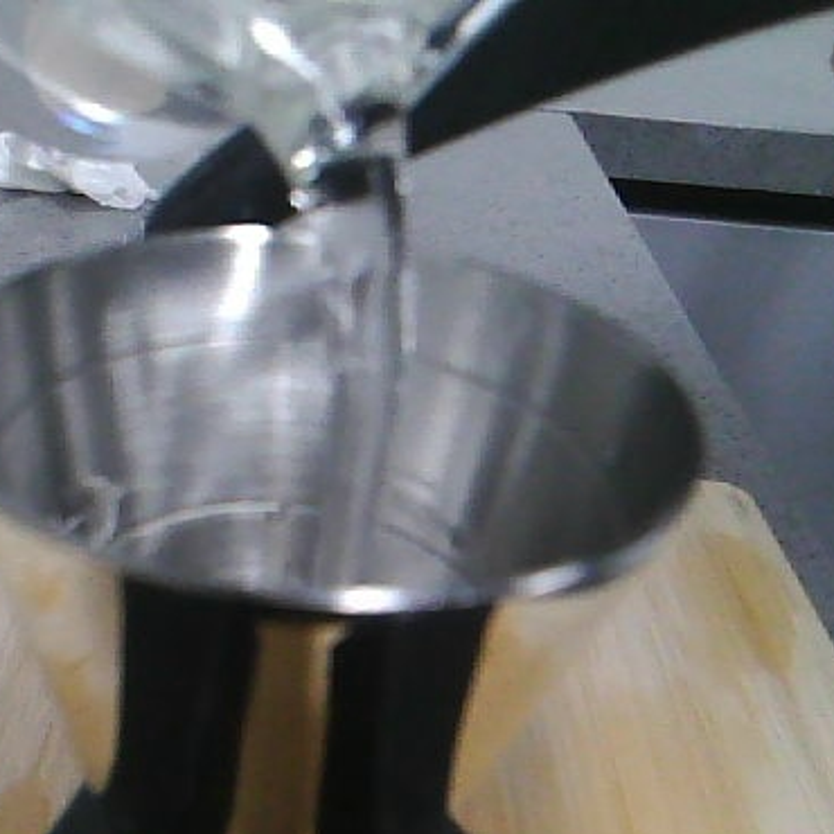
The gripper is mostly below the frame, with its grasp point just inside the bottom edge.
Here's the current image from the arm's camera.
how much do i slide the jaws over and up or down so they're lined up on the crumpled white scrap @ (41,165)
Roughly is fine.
Left by 88 millimetres / up by 36 millimetres.

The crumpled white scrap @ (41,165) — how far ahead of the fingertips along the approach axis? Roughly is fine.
416 millimetres.

